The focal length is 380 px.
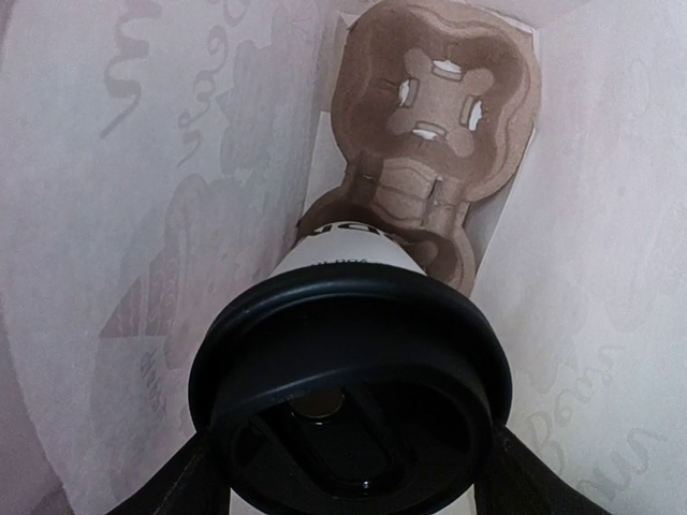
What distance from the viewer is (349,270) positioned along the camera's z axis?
82 millimetres

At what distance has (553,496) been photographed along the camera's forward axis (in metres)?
0.055

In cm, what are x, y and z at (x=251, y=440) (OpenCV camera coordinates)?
(-2.2, 4.3, 8.0)

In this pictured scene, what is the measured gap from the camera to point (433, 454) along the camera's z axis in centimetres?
8.3

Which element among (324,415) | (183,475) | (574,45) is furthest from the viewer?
(574,45)

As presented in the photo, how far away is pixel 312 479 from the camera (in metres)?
0.085

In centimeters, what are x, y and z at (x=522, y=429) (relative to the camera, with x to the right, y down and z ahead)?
(12.3, 11.8, 22.4)

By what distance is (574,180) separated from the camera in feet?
0.625

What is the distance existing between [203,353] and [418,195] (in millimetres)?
158

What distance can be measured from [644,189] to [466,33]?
0.132 metres

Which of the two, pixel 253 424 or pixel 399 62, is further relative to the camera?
pixel 399 62

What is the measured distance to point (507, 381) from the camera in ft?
0.289

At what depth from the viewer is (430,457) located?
8.3 centimetres

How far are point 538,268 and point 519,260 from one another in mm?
14

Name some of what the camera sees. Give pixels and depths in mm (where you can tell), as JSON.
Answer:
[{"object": "brown cardboard carrier", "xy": [440, 97]}, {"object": "white cup", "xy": [354, 252]}, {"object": "black lid", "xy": [344, 323], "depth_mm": 78}]

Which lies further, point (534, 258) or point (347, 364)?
point (534, 258)

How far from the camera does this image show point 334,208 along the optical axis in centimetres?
22.3
